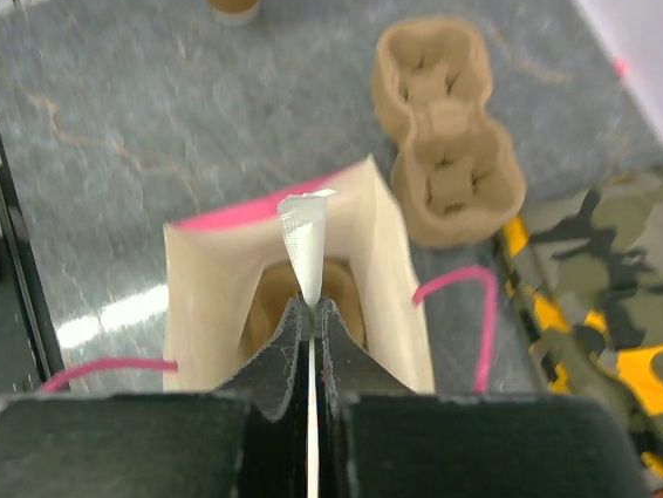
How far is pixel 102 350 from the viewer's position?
18.00 inches

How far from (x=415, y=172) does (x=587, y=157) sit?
252 millimetres

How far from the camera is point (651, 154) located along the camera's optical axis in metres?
0.532

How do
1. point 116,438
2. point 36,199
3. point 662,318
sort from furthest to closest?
1. point 36,199
2. point 662,318
3. point 116,438

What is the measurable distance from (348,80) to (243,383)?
50.6 cm

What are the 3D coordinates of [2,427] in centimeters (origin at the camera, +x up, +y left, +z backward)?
(-1.3, 2.4, -3.2)

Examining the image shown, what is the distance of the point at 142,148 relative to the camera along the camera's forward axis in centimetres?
50.6

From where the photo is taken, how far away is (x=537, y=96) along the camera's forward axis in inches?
21.35

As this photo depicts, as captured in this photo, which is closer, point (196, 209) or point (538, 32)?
point (196, 209)

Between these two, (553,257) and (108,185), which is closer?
(553,257)

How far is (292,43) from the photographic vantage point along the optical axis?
543mm

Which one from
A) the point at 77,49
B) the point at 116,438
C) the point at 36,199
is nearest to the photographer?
the point at 116,438

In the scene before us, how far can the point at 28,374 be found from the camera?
448 mm

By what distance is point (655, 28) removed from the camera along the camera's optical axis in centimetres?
50.9

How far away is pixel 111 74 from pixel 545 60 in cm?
51.6

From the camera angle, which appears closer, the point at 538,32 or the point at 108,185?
the point at 108,185

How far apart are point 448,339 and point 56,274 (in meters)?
0.414

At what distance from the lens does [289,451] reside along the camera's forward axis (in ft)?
0.164

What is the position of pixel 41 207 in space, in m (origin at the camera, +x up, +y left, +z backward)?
(0.045, 0.315, -0.487)

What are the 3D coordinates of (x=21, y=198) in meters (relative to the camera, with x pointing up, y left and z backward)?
(0.055, 0.339, -0.488)

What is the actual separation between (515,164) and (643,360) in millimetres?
226

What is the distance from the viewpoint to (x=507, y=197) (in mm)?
408

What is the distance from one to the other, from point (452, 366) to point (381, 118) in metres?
0.260
